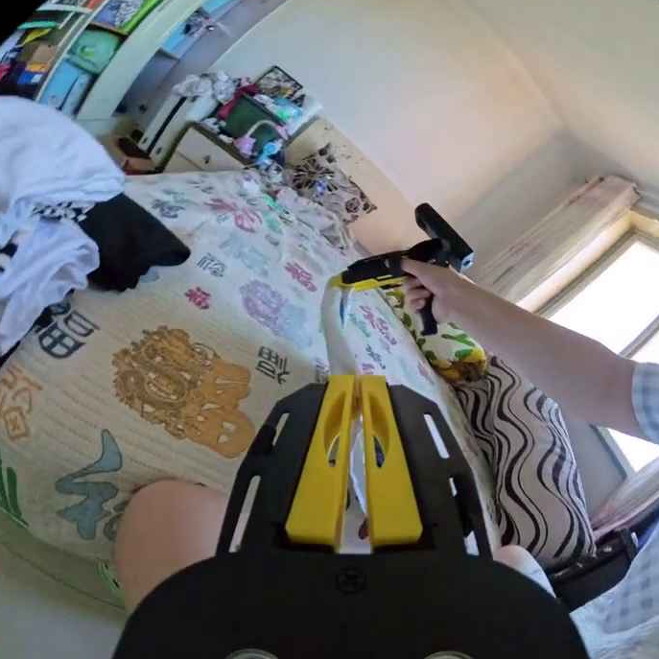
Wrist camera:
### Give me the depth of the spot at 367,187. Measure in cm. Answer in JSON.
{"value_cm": 232.0}

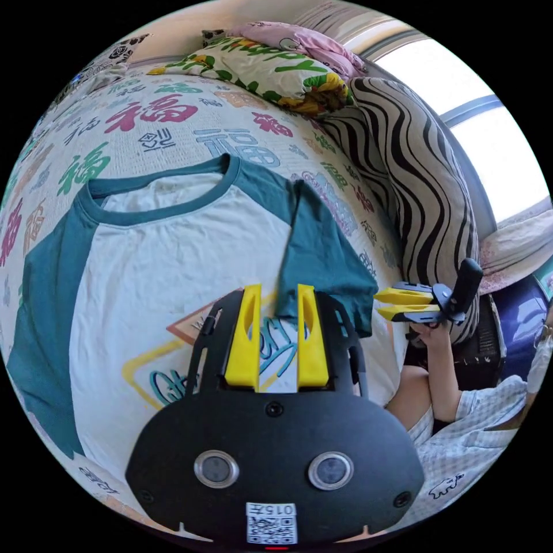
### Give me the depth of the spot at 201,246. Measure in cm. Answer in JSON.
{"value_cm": 19.0}

